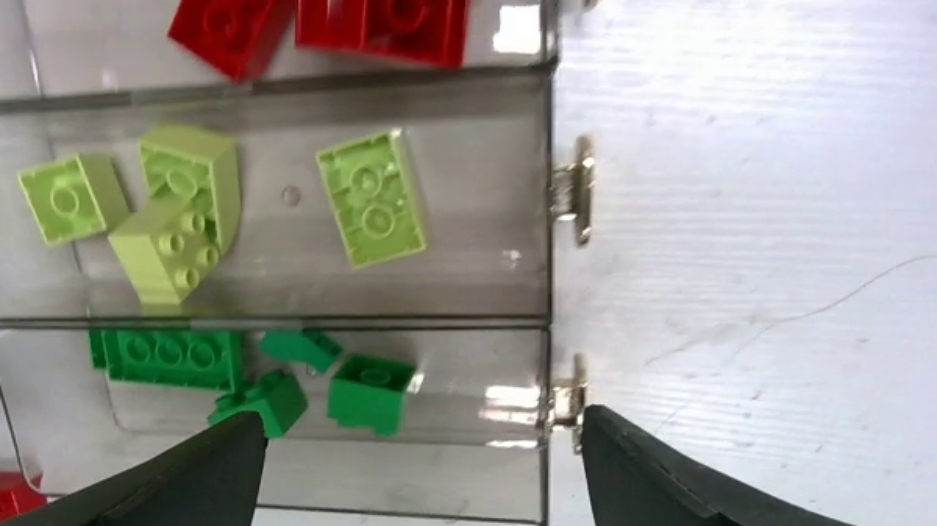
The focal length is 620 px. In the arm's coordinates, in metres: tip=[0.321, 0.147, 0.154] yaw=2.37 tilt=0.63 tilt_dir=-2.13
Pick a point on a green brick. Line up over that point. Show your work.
Green brick: at (369, 180)
Going straight down, the gripper lands at: (477, 309)
Gap right in the image ≈ -0.040 m
Gap up in the image ≈ 0.056 m
Image right, in the arm's axes = (cos(yaw), sin(yaw)) = (cos(2.37), sin(2.37)) = (-0.717, 0.697)
Image up, in the arm's axes = (-sin(yaw), cos(yaw)) = (-0.697, -0.717)
Move = gap right × image right + gap up × image up = -0.040 × (-0.717, 0.697) + 0.056 × (-0.697, -0.717) = (-0.010, -0.068) m
Target = tip + move = (0.321, 0.147) + (-0.010, -0.068) = (0.311, 0.079) m
Length of the move = √((-0.010)² + (-0.068)²) = 0.069 m
Already lined up (within 0.02 m)? 0.069 ≥ 0.02, so no
